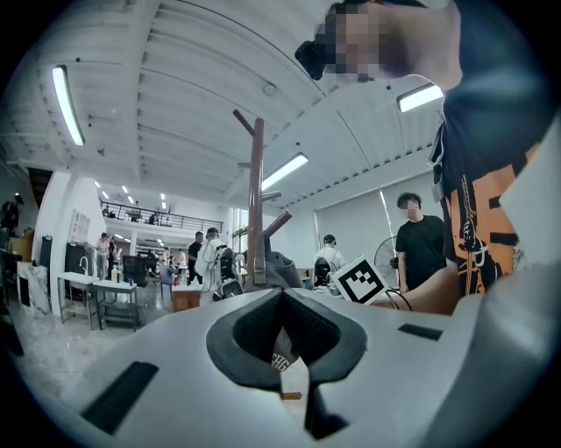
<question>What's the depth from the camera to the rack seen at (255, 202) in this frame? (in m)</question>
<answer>0.30 meters.</answer>
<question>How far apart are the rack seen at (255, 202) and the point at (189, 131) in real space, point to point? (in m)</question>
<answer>2.00 meters.</answer>
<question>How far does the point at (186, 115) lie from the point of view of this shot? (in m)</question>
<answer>1.13 meters.</answer>
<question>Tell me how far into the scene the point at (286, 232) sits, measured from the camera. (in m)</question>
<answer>4.14 meters.</answer>
